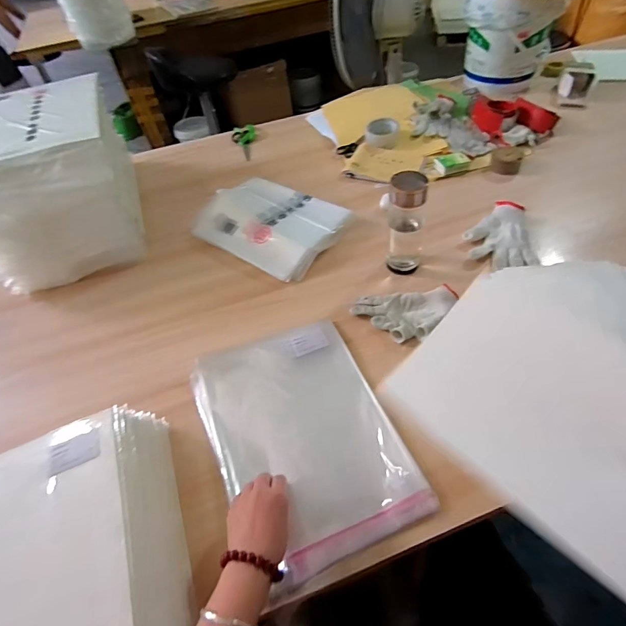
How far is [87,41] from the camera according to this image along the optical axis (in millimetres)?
2002

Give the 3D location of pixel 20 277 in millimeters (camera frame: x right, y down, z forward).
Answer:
(-592, -72, 812)

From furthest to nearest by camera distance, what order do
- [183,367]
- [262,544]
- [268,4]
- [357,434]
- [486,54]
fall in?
[268,4], [486,54], [183,367], [357,434], [262,544]

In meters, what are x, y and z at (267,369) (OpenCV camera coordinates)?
(-0.073, 0.092, 0.640)

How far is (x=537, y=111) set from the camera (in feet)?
3.381

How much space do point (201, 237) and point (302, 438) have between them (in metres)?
0.545

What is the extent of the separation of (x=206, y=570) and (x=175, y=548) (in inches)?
1.79

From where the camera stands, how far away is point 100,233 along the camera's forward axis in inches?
32.78

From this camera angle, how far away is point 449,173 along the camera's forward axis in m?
0.951

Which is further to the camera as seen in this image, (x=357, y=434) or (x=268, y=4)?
(x=268, y=4)

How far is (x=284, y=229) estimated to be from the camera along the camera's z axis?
0.846m

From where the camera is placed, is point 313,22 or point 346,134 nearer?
point 346,134

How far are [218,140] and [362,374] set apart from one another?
0.889 meters

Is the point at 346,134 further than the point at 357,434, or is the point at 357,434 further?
the point at 346,134

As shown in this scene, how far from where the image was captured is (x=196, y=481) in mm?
558

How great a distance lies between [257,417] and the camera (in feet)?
1.945

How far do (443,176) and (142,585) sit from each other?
955 millimetres

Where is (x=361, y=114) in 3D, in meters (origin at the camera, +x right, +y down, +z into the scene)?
(0.141, -0.573, 1.134)

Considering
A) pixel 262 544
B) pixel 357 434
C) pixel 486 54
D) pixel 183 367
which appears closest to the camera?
pixel 262 544

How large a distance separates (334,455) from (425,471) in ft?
0.408

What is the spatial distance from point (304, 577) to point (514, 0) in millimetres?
1366

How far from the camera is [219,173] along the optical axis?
109.9 centimetres

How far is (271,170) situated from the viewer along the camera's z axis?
108.1 cm
